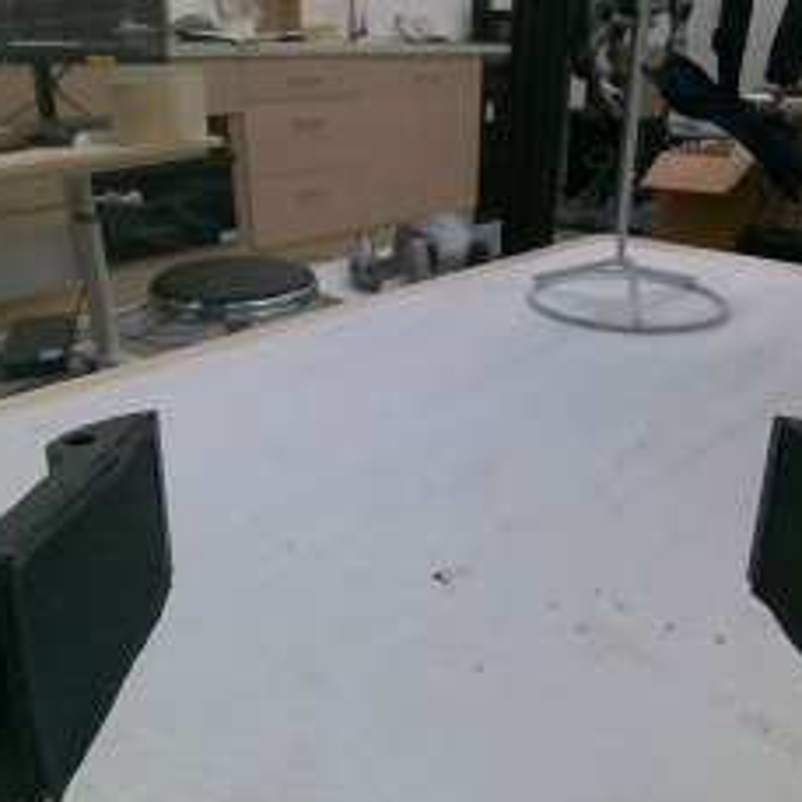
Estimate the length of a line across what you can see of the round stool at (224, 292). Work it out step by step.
True size ≈ 30.0 cm
Edges: (152, 292), (316, 292)
Size in the image = 316 − 152 = 164 px
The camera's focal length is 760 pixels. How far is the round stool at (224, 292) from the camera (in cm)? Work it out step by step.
Distance from the camera = focal length × true size ÷ size in the image = 760 × 30.0 ÷ 164 = 139.0 cm
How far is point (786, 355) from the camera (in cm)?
44.4
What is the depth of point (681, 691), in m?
0.211
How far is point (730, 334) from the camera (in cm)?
47.8
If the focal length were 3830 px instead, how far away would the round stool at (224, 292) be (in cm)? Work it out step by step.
Distance from the camera = focal length × true size ÷ size in the image = 3830 × 30.0 ÷ 164 = 700.6 cm
